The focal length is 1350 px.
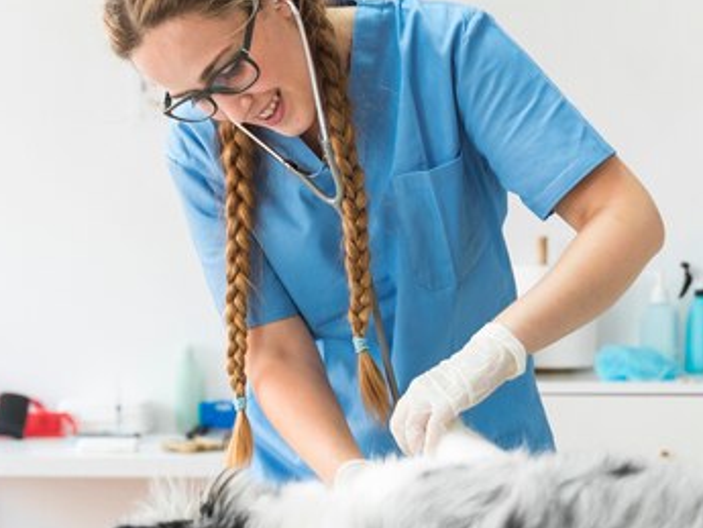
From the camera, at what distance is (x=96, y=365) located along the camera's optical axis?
3.32 metres

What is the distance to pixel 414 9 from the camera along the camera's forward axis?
162cm

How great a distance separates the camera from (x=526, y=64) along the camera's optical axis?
5.15 ft

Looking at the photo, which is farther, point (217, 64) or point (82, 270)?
point (82, 270)

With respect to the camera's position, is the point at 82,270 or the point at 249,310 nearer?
the point at 249,310

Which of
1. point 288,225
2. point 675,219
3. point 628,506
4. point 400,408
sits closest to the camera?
point 628,506

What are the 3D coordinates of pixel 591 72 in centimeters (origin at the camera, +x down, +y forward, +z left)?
(-45, 317, -57)

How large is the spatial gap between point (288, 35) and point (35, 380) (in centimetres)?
204

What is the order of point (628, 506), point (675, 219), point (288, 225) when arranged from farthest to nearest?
point (675, 219), point (288, 225), point (628, 506)

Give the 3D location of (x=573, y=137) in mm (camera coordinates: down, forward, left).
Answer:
(-145, 1529, -254)

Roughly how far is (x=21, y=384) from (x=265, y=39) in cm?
208

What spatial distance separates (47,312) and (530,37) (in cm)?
134

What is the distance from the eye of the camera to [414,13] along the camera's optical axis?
1.61 m

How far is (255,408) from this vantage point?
1.75 metres

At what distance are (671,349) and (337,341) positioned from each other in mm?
1544

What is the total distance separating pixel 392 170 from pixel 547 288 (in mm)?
262

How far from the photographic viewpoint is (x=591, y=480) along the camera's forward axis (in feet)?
2.93

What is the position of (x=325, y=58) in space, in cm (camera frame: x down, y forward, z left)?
(-24, 155, 3)

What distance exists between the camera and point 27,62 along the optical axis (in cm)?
336

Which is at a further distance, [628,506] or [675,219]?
[675,219]

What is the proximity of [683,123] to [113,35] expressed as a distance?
6.43 feet

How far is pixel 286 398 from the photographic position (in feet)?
5.29

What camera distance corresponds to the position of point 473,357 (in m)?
1.40
